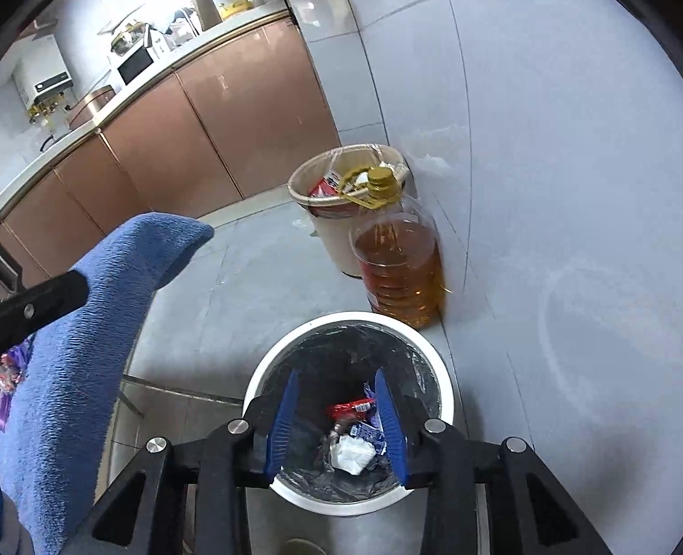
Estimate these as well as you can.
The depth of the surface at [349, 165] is 70 cm.
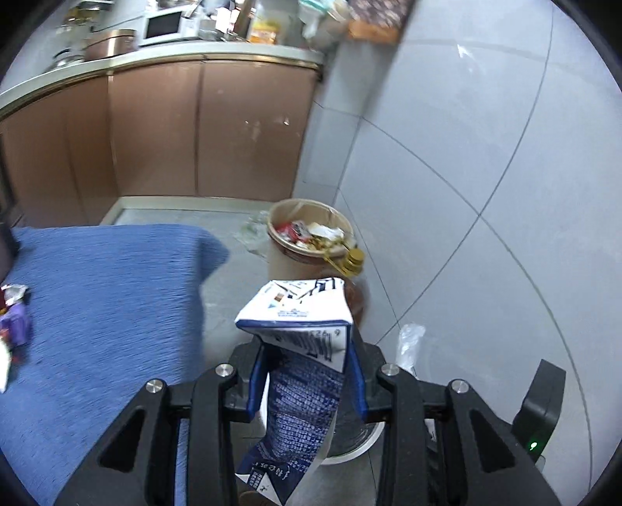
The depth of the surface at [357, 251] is 56 cm.
